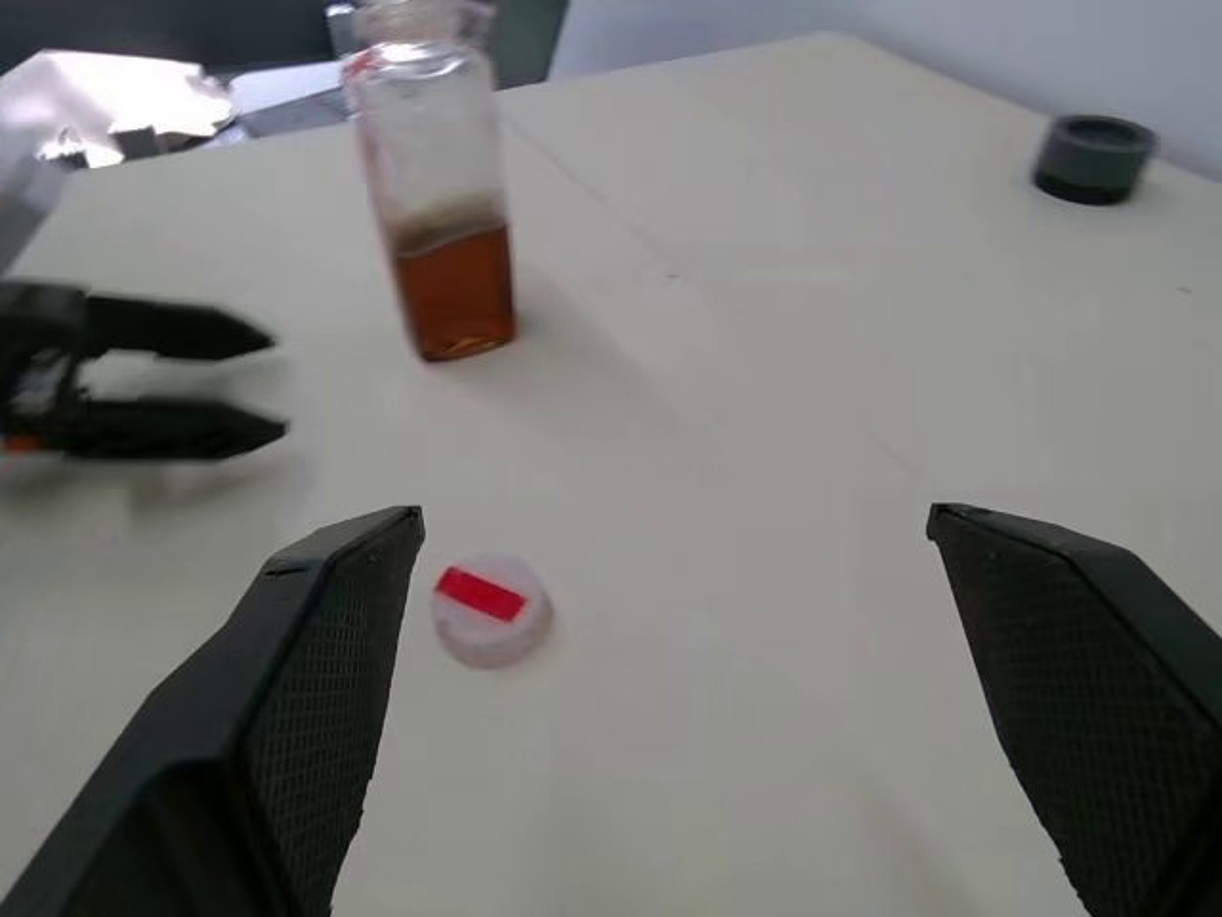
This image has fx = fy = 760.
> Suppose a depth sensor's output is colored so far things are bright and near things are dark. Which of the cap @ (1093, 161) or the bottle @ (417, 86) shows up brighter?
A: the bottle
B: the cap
B
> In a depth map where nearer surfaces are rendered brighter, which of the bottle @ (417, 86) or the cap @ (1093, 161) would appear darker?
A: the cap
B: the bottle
A
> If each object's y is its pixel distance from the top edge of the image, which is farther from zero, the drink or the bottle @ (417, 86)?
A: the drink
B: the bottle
A
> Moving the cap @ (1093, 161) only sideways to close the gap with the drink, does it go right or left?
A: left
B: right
A
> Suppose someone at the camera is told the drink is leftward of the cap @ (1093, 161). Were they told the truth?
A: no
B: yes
B
